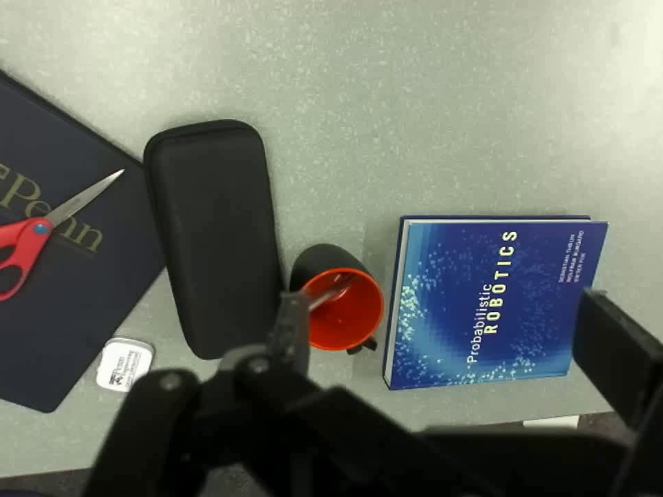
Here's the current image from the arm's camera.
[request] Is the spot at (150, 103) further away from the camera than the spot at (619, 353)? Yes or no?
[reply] yes
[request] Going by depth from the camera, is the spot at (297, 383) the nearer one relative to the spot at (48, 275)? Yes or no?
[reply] yes
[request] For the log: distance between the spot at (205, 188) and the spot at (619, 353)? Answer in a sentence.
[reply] The actual distance between the spot at (205, 188) and the spot at (619, 353) is close to 14.3 inches.
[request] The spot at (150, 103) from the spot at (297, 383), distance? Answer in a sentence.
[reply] The spot at (150, 103) and the spot at (297, 383) sit about 16.3 inches from each other.
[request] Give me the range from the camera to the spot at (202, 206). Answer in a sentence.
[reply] Looking through the camera, the spot at (202, 206) is about 17.3 inches away.
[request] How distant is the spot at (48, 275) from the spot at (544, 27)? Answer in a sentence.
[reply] The real-world distance between the spot at (544, 27) and the spot at (48, 275) is approximately 21.0 inches.
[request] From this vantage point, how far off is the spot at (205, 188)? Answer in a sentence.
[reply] The image puts the spot at (205, 188) at a depth of 17.1 inches.
